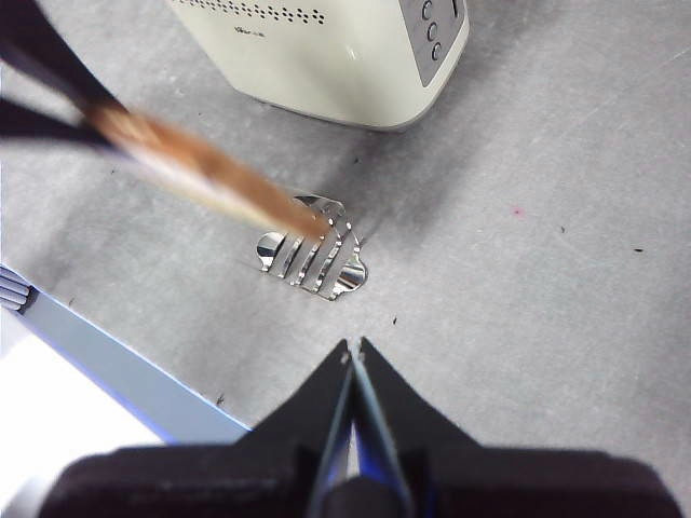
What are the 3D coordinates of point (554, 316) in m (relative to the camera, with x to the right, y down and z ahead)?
(0.145, 0.043, 0.354)

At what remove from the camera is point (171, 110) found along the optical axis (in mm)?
569

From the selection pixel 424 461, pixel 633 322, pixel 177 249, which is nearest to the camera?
pixel 424 461

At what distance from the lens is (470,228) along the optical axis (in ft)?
1.31

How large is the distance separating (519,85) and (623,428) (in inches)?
11.49

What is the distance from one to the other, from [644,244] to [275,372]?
0.979ft

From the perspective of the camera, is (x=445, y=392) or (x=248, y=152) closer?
(x=445, y=392)

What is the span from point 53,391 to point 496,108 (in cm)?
49.4

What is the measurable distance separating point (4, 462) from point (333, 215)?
0.39m

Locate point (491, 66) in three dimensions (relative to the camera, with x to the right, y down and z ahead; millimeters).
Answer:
(128, -178, 454)

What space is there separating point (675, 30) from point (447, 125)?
0.20 m

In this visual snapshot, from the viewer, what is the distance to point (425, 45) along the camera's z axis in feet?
1.26

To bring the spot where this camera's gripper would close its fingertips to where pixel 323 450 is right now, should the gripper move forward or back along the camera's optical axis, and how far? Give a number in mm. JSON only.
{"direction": "back", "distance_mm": 45}

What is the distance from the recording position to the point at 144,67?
2.024ft

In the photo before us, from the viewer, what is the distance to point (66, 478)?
0.05m

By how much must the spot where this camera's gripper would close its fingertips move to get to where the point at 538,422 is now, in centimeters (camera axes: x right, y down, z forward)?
(12.4, 8.3, 20.8)

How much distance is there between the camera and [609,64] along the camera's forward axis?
41.7 centimetres

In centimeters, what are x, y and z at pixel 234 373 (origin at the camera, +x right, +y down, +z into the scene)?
(-10.2, 10.0, 41.6)

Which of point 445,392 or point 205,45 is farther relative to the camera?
point 205,45

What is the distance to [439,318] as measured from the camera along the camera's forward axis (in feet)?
1.24

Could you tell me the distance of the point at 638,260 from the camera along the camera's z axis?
351mm

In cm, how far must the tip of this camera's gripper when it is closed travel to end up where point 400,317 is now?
27.0

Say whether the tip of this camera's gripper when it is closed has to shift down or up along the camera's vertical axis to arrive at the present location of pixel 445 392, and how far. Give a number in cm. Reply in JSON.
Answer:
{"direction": "down", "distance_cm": 7.0}

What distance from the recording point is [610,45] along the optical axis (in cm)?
42.4

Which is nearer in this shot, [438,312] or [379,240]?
[438,312]

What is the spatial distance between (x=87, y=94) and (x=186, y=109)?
0.36 metres

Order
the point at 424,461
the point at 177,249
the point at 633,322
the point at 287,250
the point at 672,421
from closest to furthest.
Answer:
1. the point at 424,461
2. the point at 672,421
3. the point at 633,322
4. the point at 287,250
5. the point at 177,249
